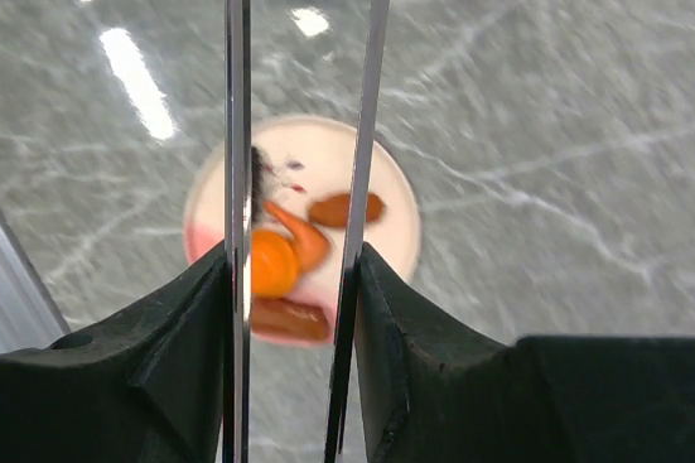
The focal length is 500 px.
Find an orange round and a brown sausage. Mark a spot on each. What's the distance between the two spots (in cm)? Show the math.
Orange round: pixel (275, 268), depth ≈ 41.8 cm
Brown sausage: pixel (275, 317), depth ≈ 44.5 cm
Gap across the image ≈ 4.8 cm
Depth gap = 44.5 − 41.8 = 2.7 cm
Straight-line distance = √(gap across the image² + depth gap²) = √(4.8² + 2.7²) = 5.5 cm
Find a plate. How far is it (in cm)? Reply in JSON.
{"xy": [307, 150], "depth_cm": 43.9}
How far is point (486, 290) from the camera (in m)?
0.461
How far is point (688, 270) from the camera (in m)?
0.457
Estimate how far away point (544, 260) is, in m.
0.457
